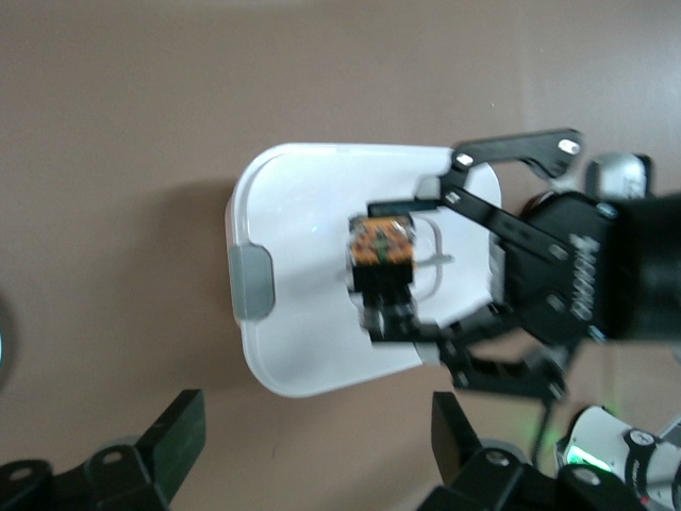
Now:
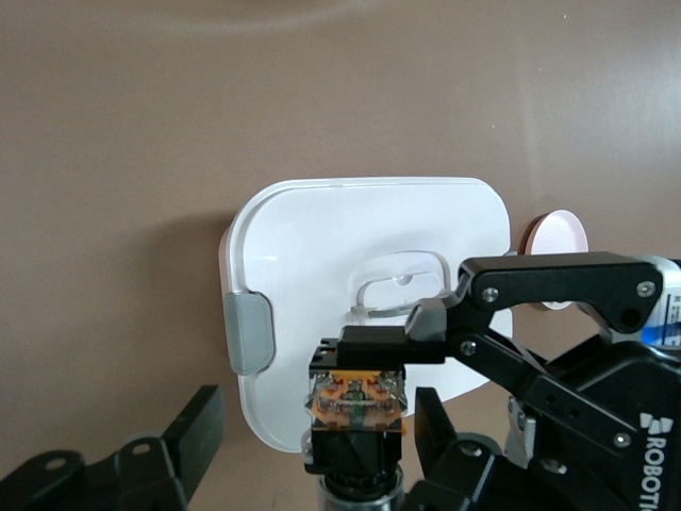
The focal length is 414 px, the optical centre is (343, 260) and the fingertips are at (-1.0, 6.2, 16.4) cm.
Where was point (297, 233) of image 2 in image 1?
[298, 192]
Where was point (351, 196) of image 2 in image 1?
[350, 160]
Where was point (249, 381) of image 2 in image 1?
[251, 327]
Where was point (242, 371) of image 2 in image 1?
[244, 317]
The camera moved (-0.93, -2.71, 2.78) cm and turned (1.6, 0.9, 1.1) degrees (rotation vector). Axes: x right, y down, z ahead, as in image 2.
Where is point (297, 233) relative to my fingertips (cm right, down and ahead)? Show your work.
Match in image 1: (298, 192)
Lens distortion: small
Without the rotation = (298, 192) rotated by (-1.6, -0.9, -1.1) degrees = (290, 205)
Shift in y = 205 - 233 = -28 px
Pixels from centre = 205 - 260 = -55 px
Depth = (focal length * move down - pixels from centre * move ahead) / shift = (414 * (-2.71) - (-55) * 2.78) / (-28) = (-1121.94 - (-152.9)) / (-28) = -969.04 / (-28) = 34.6 cm
Right of the camera = (x - centre x) * depth / focal length = (297 - 343) * 34.6 / 414 = -3.8 cm
Down from the camera = (y - centre y) * depth / focal length = (233 - 260) * 34.6 / 414 = -2.3 cm
Offset = (right, down, depth) - fingertips = (-3.8, -2.3, 34.6) - (-1.0, 6.2, 16.4) = (-2.8, -8.5, 18.2) cm
Between the fingers? no
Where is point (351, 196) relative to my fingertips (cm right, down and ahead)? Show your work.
Match in image 1: (350, 160)
Lens distortion: small
Without the rotation = (350, 160) rotated by (-1.6, -0.9, -1.1) degrees = (342, 172)
Shift in y = 172 - 196 = -24 px
Pixels from centre = 172 - 260 = -88 px
Depth = (focal length * move down - pixels from centre * move ahead) / shift = (414 * (-2.71) - (-88) * 2.78) / (-24) = (-1121.94 - (-244.64)) / (-24) = -877.3 / (-24) = 36.6 cm
Right of the camera = (x - centre x) * depth / focal length = (351 - 343) * 36.6 / 414 = 0.7 cm
Down from the camera = (y - centre y) * depth / focal length = (196 - 260) * 36.6 / 414 = -5.7 cm
Offset = (right, down, depth) - fingertips = (0.7, -5.7, 36.6) - (-1.0, 6.2, 16.4) = (1.7, -11.9, 20.2) cm
Between the fingers? no
